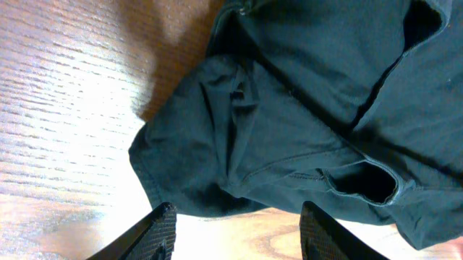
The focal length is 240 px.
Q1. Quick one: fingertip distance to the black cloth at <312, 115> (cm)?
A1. 9.5 cm.

